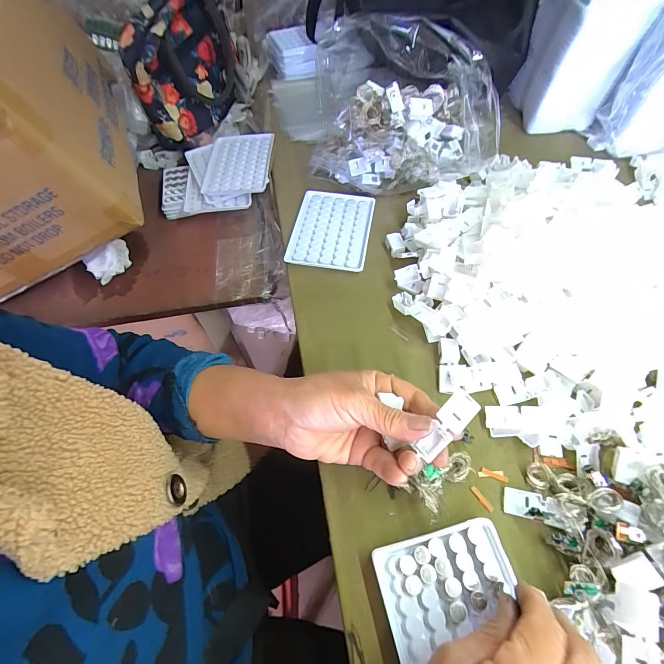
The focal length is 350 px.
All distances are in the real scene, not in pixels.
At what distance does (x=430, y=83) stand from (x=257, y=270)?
1.024ft

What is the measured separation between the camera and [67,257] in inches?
16.32

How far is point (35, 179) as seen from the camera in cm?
33.2

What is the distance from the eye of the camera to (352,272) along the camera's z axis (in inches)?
15.96

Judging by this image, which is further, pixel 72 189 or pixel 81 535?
pixel 72 189

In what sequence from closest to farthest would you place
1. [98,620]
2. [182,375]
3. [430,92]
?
[98,620], [182,375], [430,92]

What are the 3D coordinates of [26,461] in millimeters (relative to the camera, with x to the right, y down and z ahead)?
(-175, 74, 199)

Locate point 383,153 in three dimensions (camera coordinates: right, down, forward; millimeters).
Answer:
(62, -215, 419)

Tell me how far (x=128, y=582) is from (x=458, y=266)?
384 millimetres

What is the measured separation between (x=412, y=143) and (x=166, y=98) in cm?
37.2

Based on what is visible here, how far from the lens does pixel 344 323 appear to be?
0.376m

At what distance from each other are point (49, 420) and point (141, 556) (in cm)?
11.2

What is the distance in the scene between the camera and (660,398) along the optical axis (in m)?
0.308

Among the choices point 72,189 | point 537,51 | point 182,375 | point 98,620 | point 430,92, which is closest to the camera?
point 98,620

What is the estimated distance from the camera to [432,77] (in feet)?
1.389

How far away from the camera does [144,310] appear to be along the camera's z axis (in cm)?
43.5

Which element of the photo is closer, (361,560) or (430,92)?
(361,560)

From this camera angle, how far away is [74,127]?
35.4 centimetres

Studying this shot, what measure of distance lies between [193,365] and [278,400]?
9.8 cm

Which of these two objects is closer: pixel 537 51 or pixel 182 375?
pixel 182 375

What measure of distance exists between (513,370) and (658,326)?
14.0 centimetres

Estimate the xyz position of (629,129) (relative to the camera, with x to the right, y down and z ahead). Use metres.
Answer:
(0.409, -0.278, 0.477)

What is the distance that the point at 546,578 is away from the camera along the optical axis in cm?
25.7
